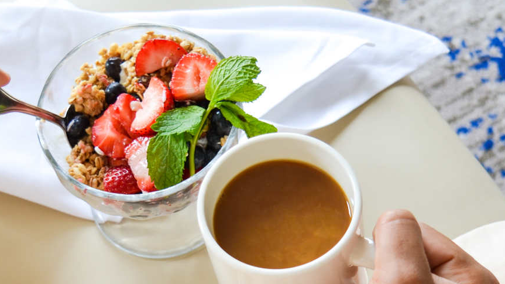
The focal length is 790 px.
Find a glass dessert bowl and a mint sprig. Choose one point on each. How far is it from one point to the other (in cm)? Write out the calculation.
Glass dessert bowl: pixel (92, 164), depth: about 44.4 cm
Mint sprig: pixel (196, 119), depth: about 41.6 cm
Gap in the image plane: about 6.4 cm
Depth gap = 44.4 - 41.6 = 2.8 cm
Straight-line distance = sqrt(gap in the image plane^2 + depth gap^2) = sqrt(6.4^2 + 2.8^2) = 7.0 cm
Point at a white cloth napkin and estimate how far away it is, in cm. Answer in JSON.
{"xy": [279, 44], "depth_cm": 49.3}
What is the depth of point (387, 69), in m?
0.50
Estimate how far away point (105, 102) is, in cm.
45.5
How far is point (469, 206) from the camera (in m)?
0.47
